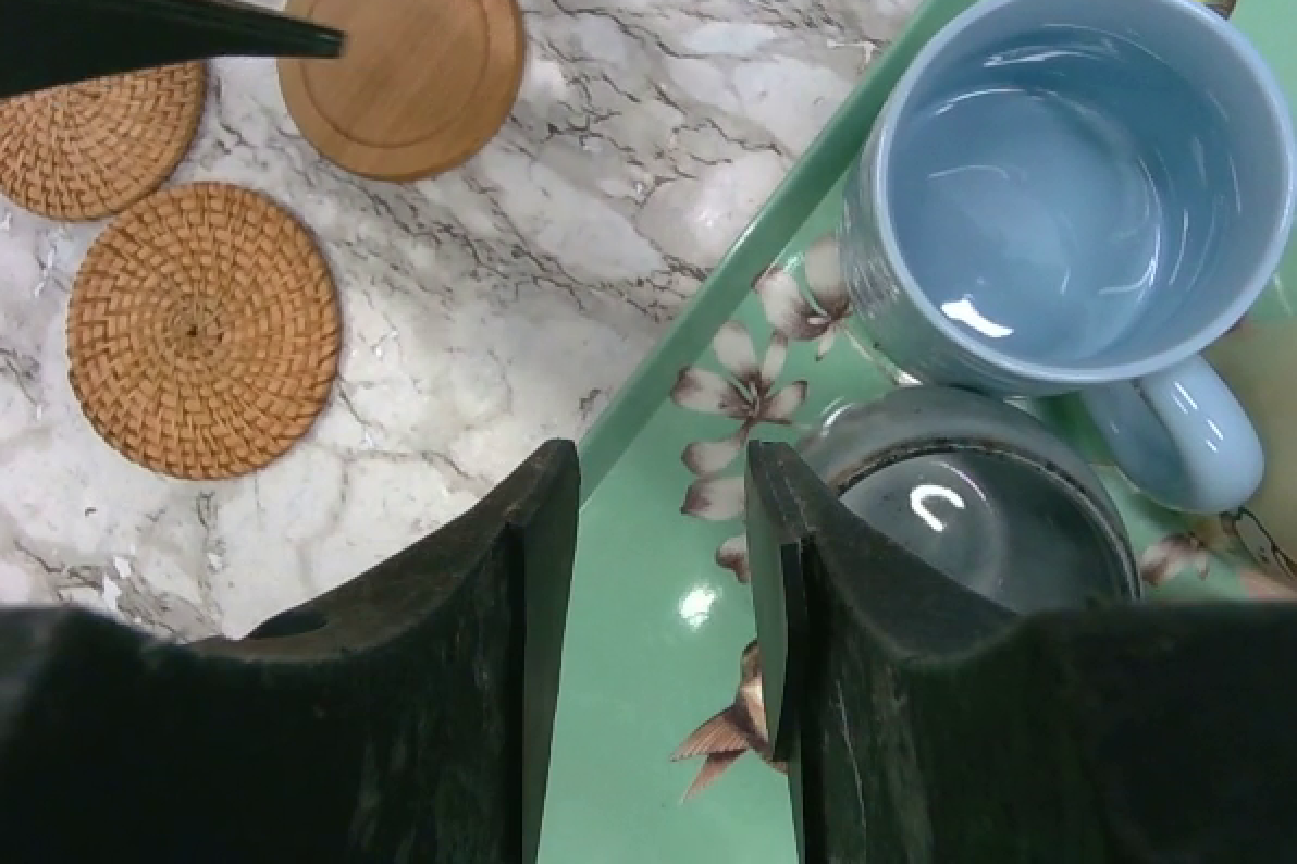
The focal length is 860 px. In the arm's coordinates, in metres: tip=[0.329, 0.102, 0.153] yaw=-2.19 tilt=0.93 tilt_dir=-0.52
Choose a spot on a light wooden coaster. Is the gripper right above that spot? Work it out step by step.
Light wooden coaster: pixel (205, 303)
Going straight down, the gripper lands at: (726, 424)
Offset right in the picture ≈ -0.188 m
Offset up in the picture ≈ 0.043 m
Picture right, in the arm's axes = (cos(yaw), sin(yaw)) = (cos(-2.19), sin(-2.19)) = (-0.580, -0.814)
Picture up, in the arm's axes = (-sin(yaw), cos(yaw)) = (0.814, -0.580)
Move = offset right × picture right + offset up × picture up = -0.188 × (-0.580, -0.814) + 0.043 × (0.814, -0.580) = (0.144, 0.128) m
Target = tip + move = (0.329, 0.102) + (0.144, 0.128) = (0.473, 0.230) m
Length of the move = √(0.144² + 0.128²) = 0.193 m
Lined up (within 0.02 m)? 0.193 ≥ 0.02, so no
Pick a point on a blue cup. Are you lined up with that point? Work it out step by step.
Blue cup: pixel (1071, 192)
Going straight down, the gripper lands at: (726, 424)
Offset right in the picture ≈ 0.109 m
Offset up in the picture ≈ 0.071 m
Picture right, in the arm's axes = (cos(yaw), sin(yaw)) = (cos(-2.19), sin(-2.19)) = (-0.580, -0.814)
Picture up, in the arm's axes = (-sin(yaw), cos(yaw)) = (0.814, -0.580)
Move = offset right × picture right + offset up × picture up = 0.109 × (-0.580, -0.814) + 0.071 × (0.814, -0.580) = (-0.005, -0.130) m
Target = tip + move = (0.329, 0.102) + (-0.005, -0.130) = (0.324, -0.028) m
Length of the move = √((-0.005)² + (-0.130)²) = 0.130 m
Lined up (within 0.02 m)? 0.130 ≥ 0.02, so no
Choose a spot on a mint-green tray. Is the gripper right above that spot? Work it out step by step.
Mint-green tray: pixel (660, 630)
Going straight down, the gripper lands at: (726, 424)
Offset right in the picture ≈ -0.022 m
Offset up in the picture ≈ -0.069 m
Picture right, in the arm's axes = (cos(yaw), sin(yaw)) = (cos(-2.19), sin(-2.19)) = (-0.580, -0.814)
Picture up, in the arm's axes = (-sin(yaw), cos(yaw)) = (0.814, -0.580)
Move = offset right × picture right + offset up × picture up = -0.022 × (-0.580, -0.814) + (-0.069) × (0.814, -0.580) = (-0.043, 0.058) m
Target = tip + move = (0.329, 0.102) + (-0.043, 0.058) = (0.286, 0.160) m
Length of the move = √((-0.043)² + 0.058²) = 0.072 m
Lined up (within 0.02 m)? 0.072 ≥ 0.02, so no
